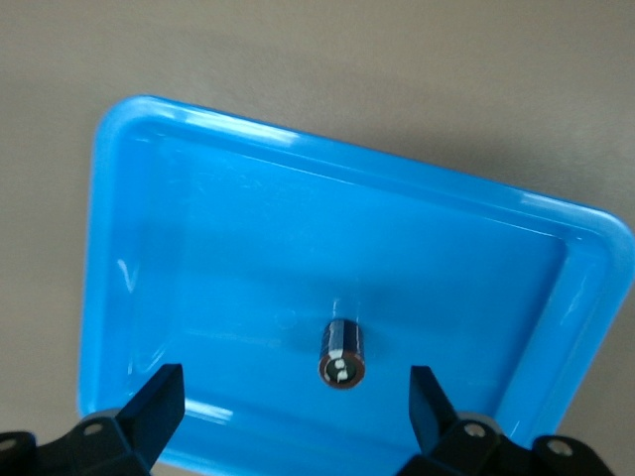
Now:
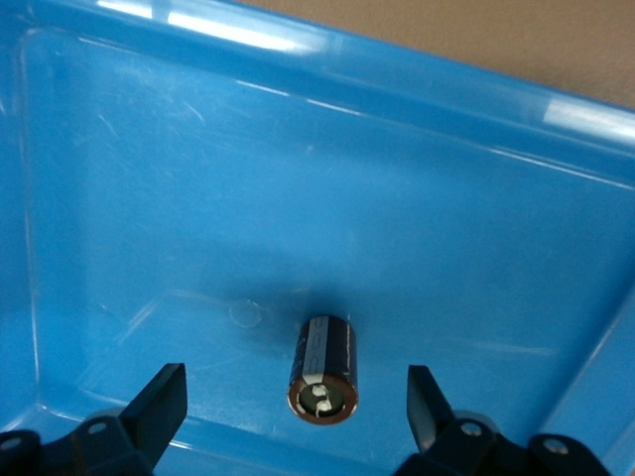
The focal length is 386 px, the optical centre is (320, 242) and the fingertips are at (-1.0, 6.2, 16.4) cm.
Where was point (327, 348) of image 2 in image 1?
[344, 337]
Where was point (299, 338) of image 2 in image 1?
[323, 334]
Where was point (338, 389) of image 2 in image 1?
[352, 362]
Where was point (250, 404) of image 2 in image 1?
[286, 388]
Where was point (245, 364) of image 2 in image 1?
[283, 356]
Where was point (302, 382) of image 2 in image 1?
[328, 357]
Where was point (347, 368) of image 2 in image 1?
[358, 349]
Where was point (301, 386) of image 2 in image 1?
[327, 360]
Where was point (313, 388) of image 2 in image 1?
[335, 362]
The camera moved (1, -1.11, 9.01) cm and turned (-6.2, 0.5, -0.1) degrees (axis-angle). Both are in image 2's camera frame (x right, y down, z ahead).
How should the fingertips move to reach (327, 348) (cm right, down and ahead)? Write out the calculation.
Match in image 1: (344, 337)
Lens distortion: small
Without the rotation = (344, 337) rotated by (6.2, -0.5, 0.1) degrees = (340, 294)
Shift in y = 294 − 348 = -54 px
Pixels from centre = 294 − 242 = 52 px
Depth = (focal length × move down − pixels from centre × move ahead) / shift = (386 × (-1.11) − 52 × 9.01) / (-54) = (-428.46 − 468.52) / (-54) = -896.98 / (-54) = 16.6 cm
Right of the camera = (x − centre x) × depth / focal length = (327 − 320) × 16.6 / 386 = 0.3 cm
Down from the camera = (y − centre y) × depth / focal length = (348 − 242) × 16.6 / 386 = 4.6 cm
From the fingertips = (right, down, depth) − fingertips = (0.3, 4.6, 16.6) − (-1.0, 6.2, 16.4) = (1.3, -1.6, 0.2) cm
Would the fingertips close on that exact spot? maybe
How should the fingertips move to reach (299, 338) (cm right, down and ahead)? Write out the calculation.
Match in image 1: (323, 334)
Lens distortion: small
Without the rotation = (323, 334) rotated by (6.2, -0.5, 0.1) degrees = (319, 291)
Shift in y = 291 − 338 = -47 px
Pixels from centre = 291 − 242 = 49 px
Depth = (focal length × move down − pixels from centre × move ahead) / shift = (386 × (-1.11) − 49 × 9.01) / (-47) = (-428.46 − 441.49) / (-47) = -869.95 / (-47) = 18.5 cm
Right of the camera = (x − centre x) × depth / focal length = (299 − 320) × 18.5 / 386 = -1.0 cm
Down from the camera = (y − centre y) × depth / focal length = (338 − 242) × 18.5 / 386 = 4.6 cm
From the fingertips = (right, down, depth) − fingertips = (-1.0, 4.6, 18.5) − (-1.0, 6.2, 16.4) = (0.0, -1.6, 2.1) cm
Would the fingertips close on that exact spot? no
